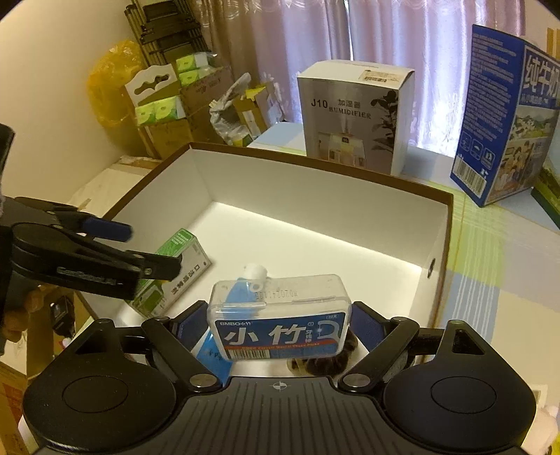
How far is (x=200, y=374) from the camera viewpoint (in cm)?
6.0

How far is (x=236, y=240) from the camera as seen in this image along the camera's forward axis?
363mm

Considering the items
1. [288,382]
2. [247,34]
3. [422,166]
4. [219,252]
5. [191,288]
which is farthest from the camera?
[247,34]

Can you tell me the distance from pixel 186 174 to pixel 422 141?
4.328ft

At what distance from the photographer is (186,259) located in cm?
30.2

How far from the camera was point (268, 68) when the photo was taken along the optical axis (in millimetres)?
1327

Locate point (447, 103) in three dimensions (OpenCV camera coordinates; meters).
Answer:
(0.823, -0.685, 0.958)

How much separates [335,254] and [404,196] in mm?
120

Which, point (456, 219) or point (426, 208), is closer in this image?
point (426, 208)

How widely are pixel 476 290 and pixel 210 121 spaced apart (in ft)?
3.74

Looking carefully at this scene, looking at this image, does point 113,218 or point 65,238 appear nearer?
point 65,238

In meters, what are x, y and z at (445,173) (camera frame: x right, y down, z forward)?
(0.304, -0.128, 0.402)

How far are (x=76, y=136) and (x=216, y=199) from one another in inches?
52.74

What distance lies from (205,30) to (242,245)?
1.79 m

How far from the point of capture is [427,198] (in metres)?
0.21

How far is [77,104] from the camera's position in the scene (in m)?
0.97

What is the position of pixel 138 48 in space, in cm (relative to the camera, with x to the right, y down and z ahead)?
(-79.0, -108.6, 100.3)

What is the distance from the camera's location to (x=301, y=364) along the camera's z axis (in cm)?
21.6

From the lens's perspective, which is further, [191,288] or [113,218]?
[191,288]

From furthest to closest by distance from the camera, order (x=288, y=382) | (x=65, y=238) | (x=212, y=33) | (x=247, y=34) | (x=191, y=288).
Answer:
(x=212, y=33) > (x=247, y=34) > (x=191, y=288) > (x=65, y=238) > (x=288, y=382)

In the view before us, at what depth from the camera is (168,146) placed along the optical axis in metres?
1.07

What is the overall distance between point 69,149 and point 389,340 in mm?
1668

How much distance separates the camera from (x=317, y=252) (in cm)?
32.8
